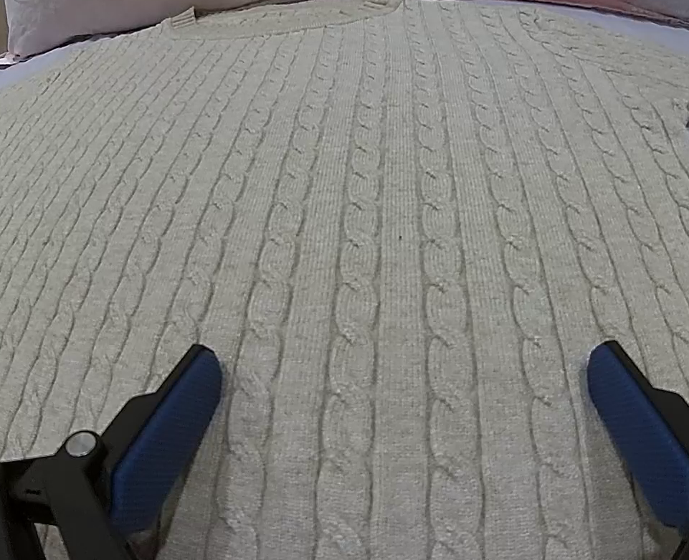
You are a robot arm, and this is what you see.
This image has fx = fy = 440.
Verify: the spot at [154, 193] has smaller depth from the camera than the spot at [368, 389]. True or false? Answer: false
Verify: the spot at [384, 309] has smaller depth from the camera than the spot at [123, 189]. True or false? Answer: true
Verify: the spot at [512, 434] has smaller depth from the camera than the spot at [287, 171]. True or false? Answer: true
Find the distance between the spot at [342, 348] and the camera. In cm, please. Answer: 12.9 centimeters
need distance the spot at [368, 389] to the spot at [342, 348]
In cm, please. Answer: 1.5 centimeters
